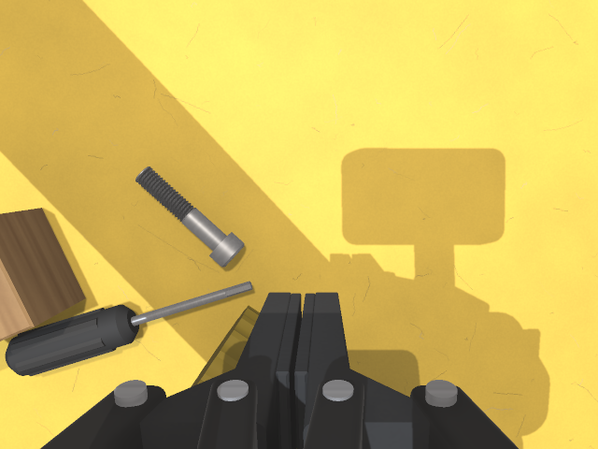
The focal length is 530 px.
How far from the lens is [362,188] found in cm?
20.6

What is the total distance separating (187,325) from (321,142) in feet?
0.295

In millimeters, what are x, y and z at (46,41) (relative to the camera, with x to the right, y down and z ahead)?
(-95, -69, 205)

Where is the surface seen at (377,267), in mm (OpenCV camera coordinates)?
(31, 17, 209)

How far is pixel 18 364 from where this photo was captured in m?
0.203

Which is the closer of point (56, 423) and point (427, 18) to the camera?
point (427, 18)

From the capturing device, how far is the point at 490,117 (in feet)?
0.657

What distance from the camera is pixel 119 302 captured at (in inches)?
8.47

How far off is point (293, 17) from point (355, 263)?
9.7 centimetres

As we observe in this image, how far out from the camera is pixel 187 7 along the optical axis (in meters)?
0.201

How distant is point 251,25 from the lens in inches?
7.91

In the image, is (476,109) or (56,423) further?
(56,423)

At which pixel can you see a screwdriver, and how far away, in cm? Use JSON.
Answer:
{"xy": [92, 334], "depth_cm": 20.0}

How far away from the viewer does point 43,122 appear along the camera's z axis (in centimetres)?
20.9

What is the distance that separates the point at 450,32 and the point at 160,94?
113 mm

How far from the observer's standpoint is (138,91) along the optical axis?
0.206 metres

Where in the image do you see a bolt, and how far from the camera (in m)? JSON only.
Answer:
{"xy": [192, 217], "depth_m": 0.200}

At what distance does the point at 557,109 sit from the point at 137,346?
18.9cm
